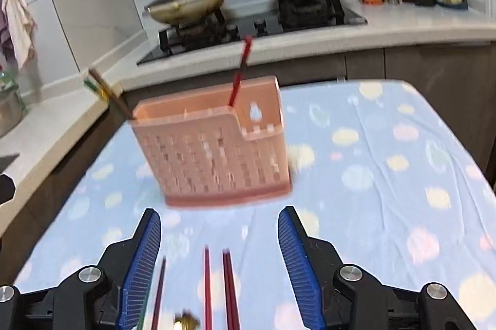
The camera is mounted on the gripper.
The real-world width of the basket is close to 17.7 cm.
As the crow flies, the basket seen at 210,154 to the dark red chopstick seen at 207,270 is 13.9 cm.
